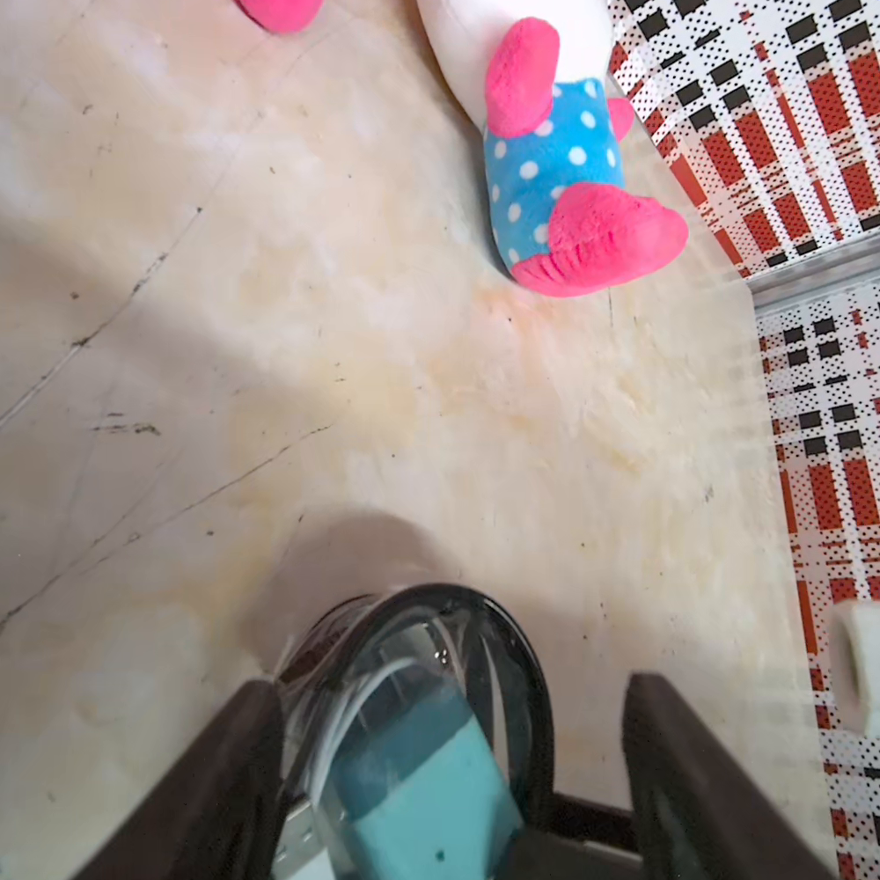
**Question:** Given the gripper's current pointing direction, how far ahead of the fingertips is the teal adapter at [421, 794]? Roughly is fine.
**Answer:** 1 inch

